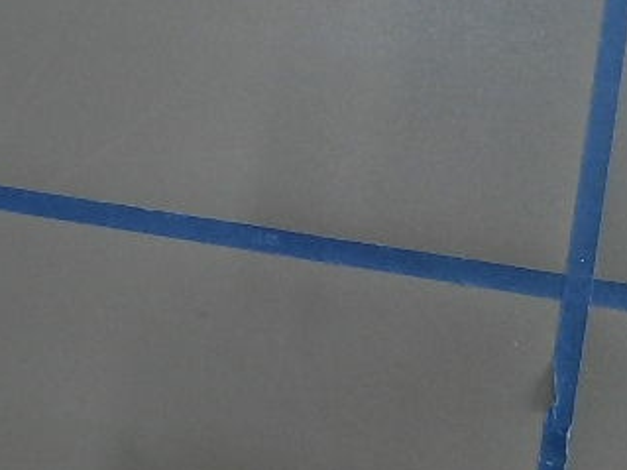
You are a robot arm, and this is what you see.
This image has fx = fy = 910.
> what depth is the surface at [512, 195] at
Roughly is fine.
0.35 metres or so.
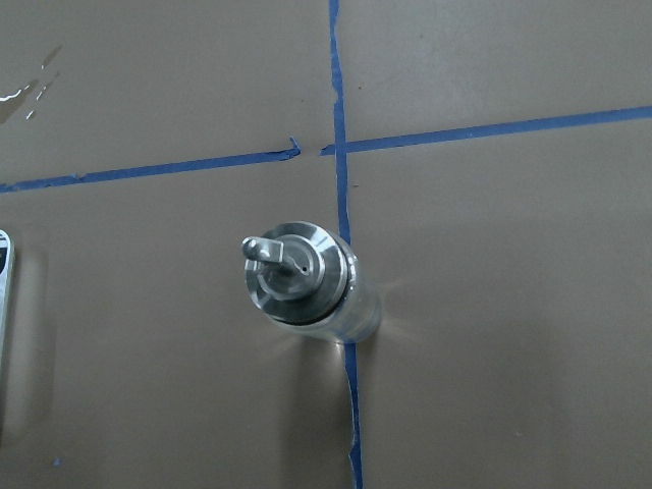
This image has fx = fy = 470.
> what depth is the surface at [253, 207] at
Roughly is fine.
0.43 metres or so.
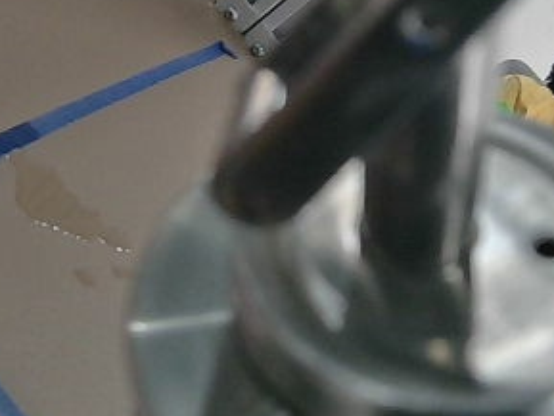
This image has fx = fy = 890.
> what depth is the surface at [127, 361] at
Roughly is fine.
0.38 metres or so.
